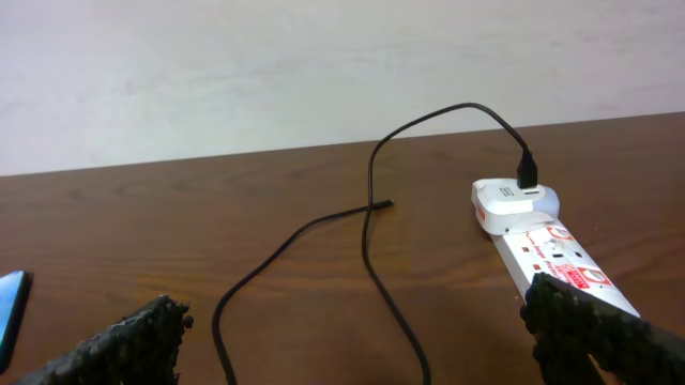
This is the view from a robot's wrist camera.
- Measure the gap from the fingertips to the socket at pixel (557, 257). (Unit: inches) Use a full sentence.
- The gap between the jaw tips and the socket at pixel (557, 257) is about 10.6 in.
